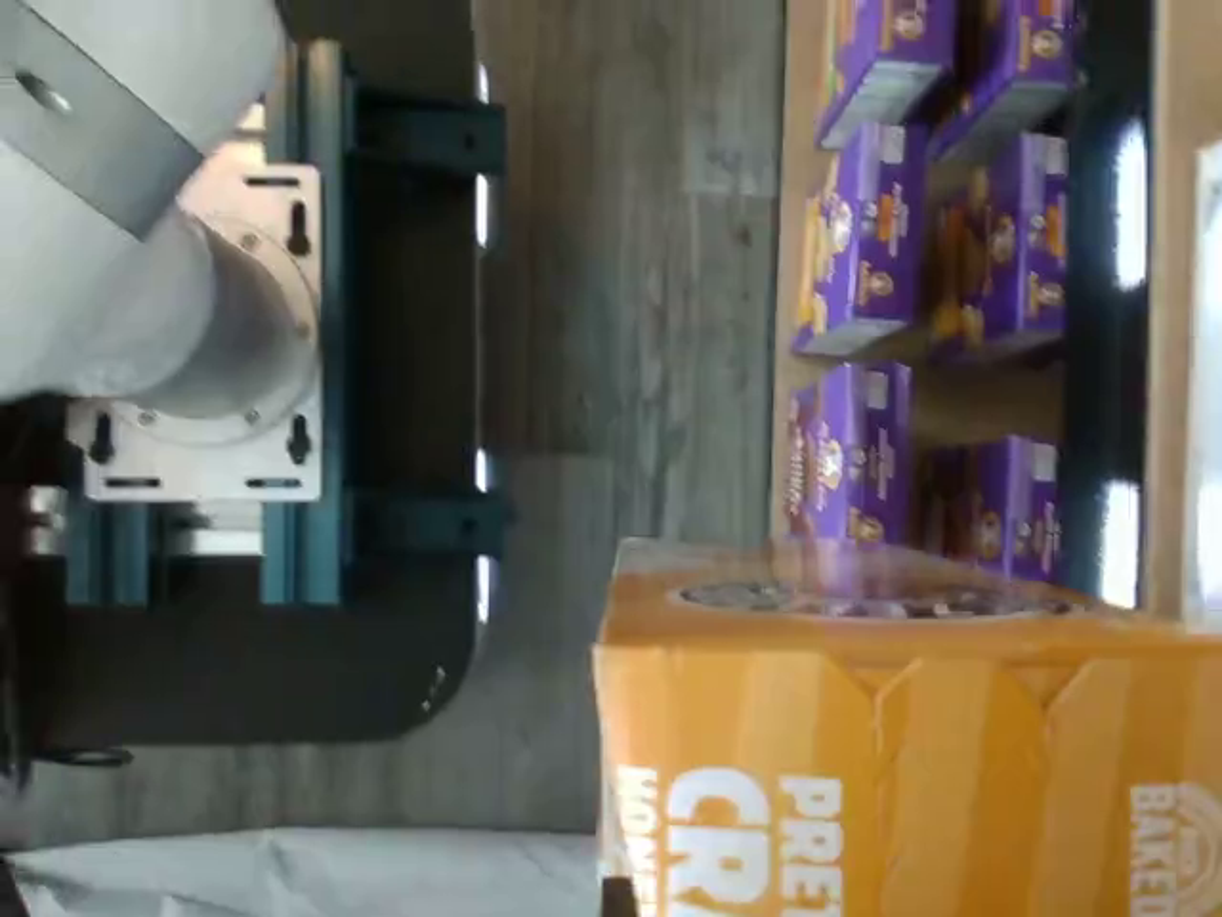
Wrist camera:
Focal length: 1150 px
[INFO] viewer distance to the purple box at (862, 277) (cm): 81.2
